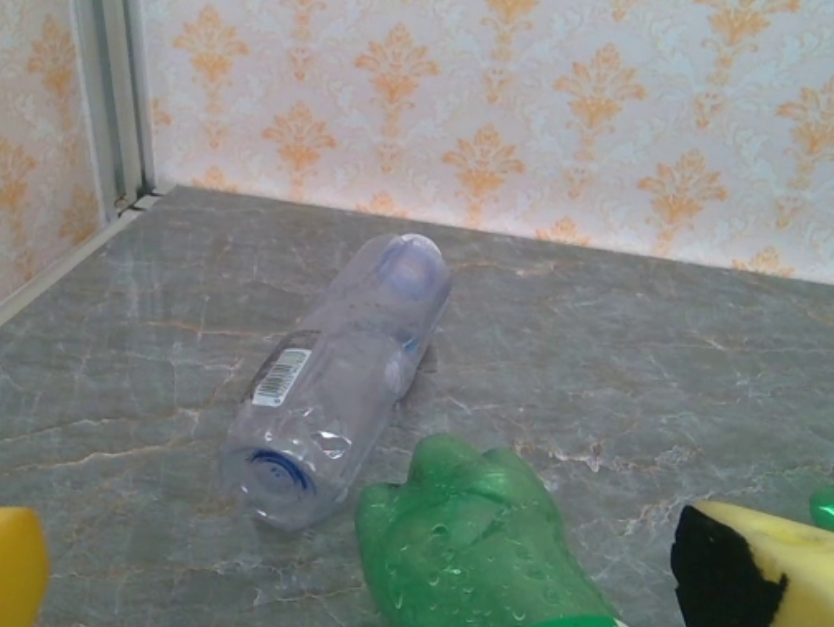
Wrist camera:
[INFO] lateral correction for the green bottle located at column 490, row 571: right
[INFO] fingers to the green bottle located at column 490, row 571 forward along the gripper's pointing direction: 50 mm
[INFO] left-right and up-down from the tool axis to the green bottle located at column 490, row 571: right 36 mm, down 63 mm
